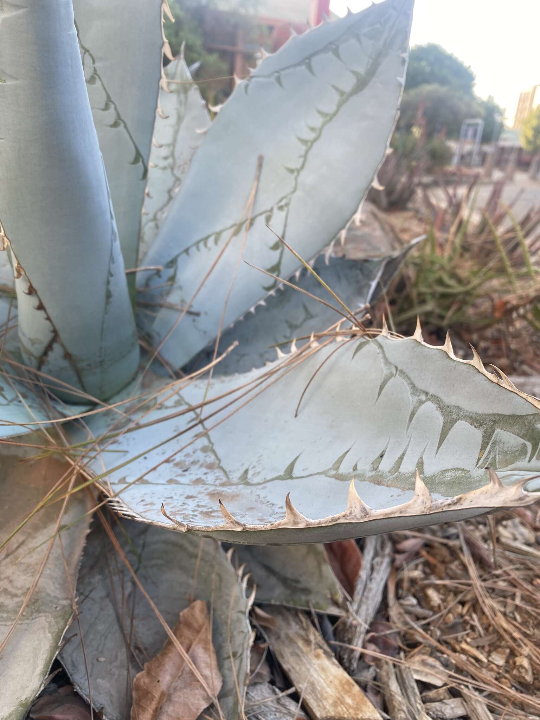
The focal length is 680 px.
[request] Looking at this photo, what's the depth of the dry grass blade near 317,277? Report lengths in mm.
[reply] It's about 467 mm away.
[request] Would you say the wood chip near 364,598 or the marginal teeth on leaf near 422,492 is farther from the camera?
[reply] The more distant is the wood chip.
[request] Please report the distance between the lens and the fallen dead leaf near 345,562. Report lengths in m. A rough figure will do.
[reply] 0.53 m from the camera.
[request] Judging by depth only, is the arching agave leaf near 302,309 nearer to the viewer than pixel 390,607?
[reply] no
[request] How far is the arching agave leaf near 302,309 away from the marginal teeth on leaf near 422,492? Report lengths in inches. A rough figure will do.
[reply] About 12 in.
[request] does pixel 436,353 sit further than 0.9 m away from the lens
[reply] no
